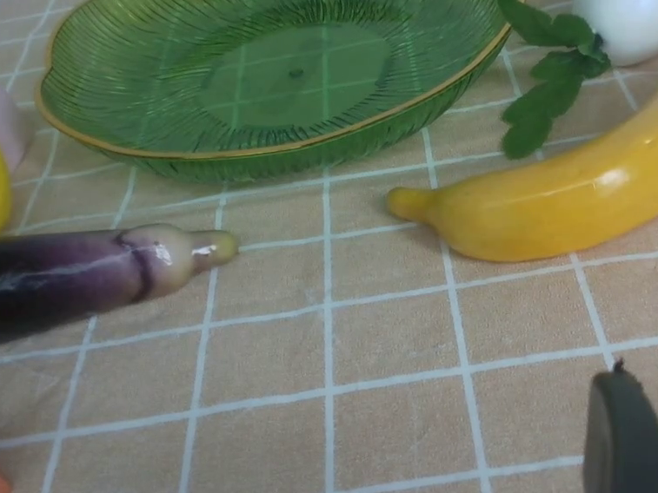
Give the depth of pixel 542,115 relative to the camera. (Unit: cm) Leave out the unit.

35.3

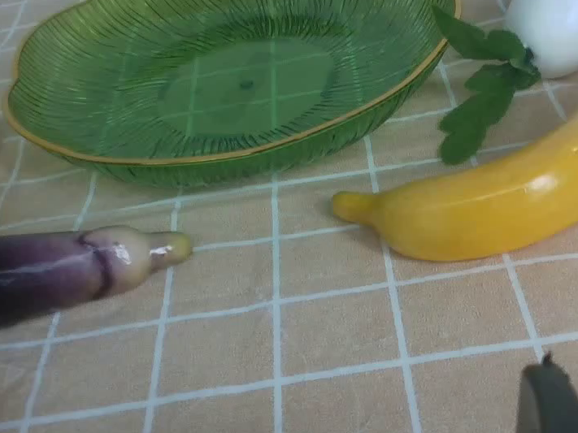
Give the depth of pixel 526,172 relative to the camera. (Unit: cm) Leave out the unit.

28.0

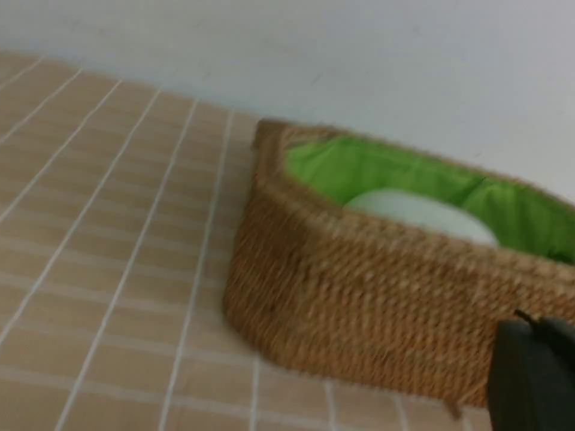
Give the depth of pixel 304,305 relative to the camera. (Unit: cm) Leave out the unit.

31.5

